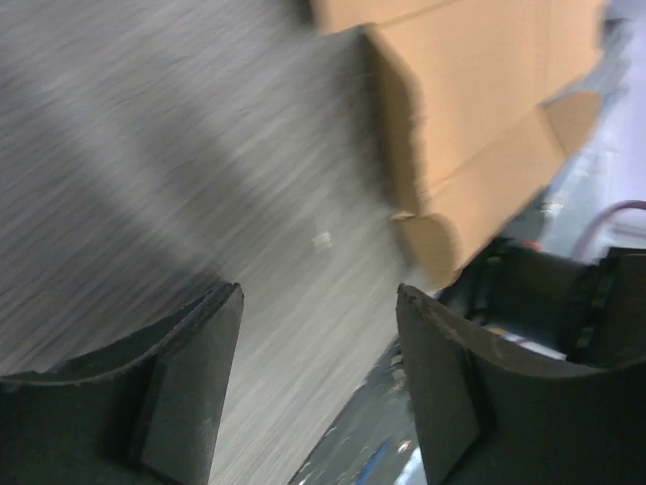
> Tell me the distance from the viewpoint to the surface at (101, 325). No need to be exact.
5 in or so.
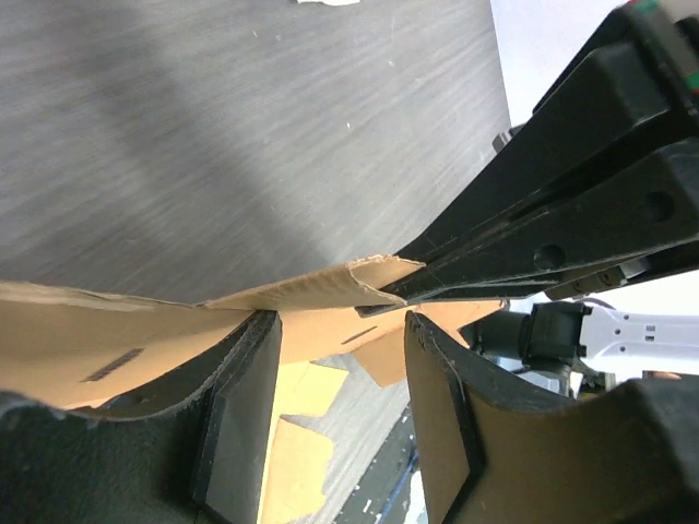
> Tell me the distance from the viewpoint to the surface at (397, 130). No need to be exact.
17 in or so.
